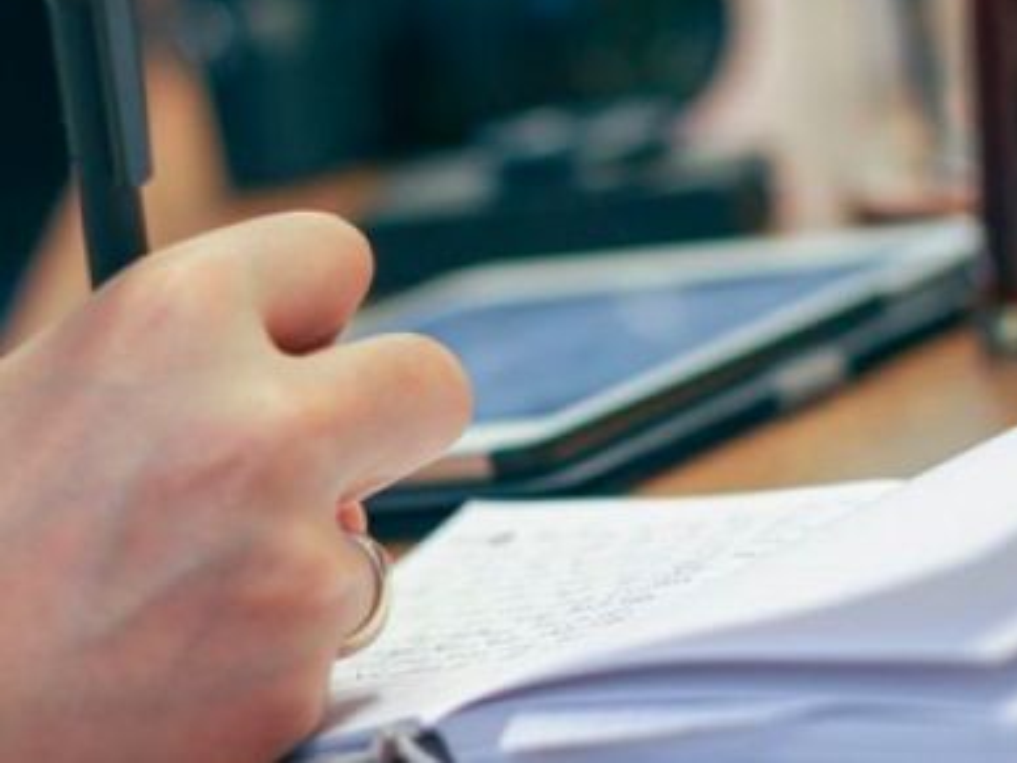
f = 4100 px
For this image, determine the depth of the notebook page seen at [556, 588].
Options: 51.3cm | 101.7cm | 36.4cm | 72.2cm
72.2cm
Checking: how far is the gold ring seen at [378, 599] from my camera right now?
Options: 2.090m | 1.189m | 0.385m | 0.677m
0.677m
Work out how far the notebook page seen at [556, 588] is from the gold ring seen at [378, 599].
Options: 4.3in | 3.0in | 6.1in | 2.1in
2.1in
